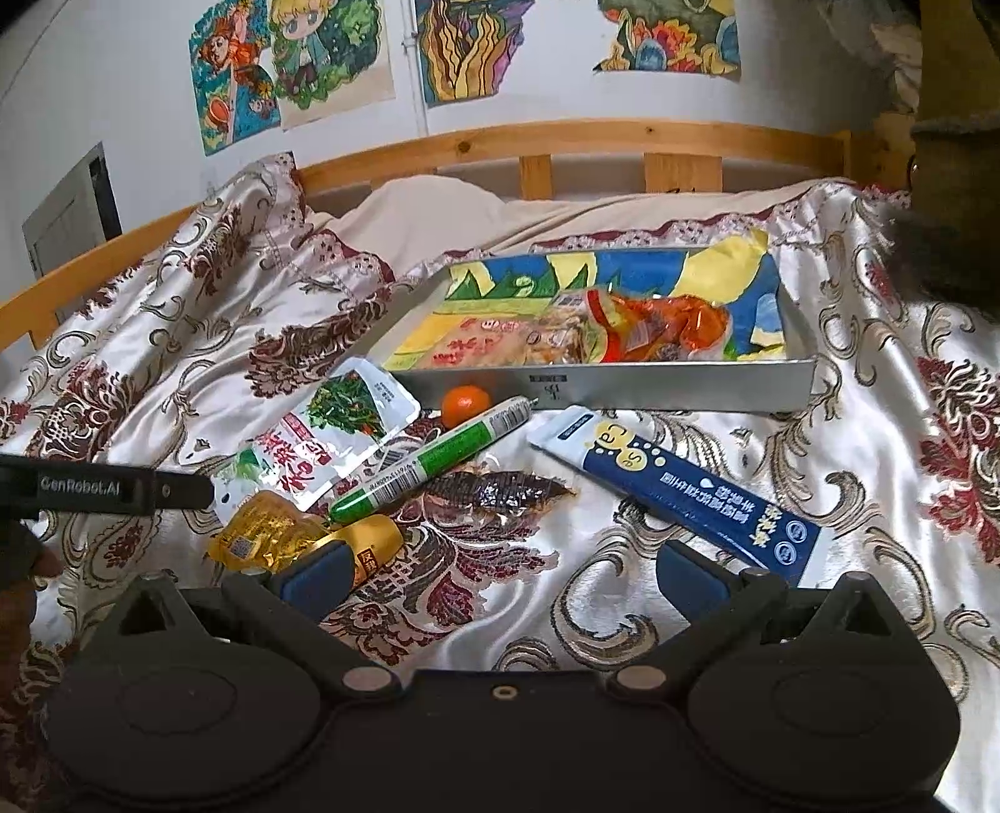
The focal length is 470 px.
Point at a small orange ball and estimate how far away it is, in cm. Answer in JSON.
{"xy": [467, 402], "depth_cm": 29.2}
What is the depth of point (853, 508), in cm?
19.6
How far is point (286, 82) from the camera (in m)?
0.64
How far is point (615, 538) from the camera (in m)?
0.22
